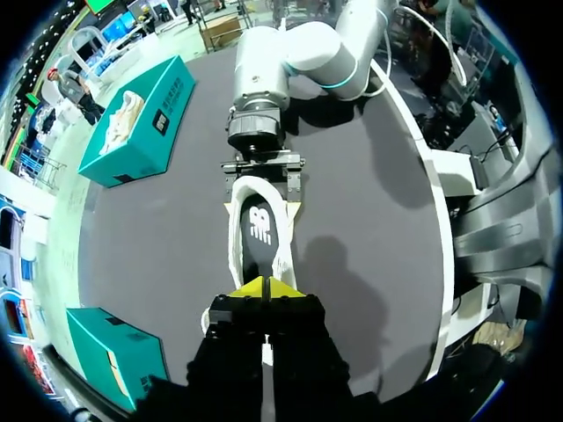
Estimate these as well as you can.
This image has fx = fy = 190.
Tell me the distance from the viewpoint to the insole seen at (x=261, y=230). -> 0.282 m
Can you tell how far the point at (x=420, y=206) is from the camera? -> 0.297 m
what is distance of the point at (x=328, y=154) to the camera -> 0.351 m
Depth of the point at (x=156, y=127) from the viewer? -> 0.342 m
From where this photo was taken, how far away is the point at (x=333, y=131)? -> 0.365 m
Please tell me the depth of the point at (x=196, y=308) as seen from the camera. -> 0.299 m
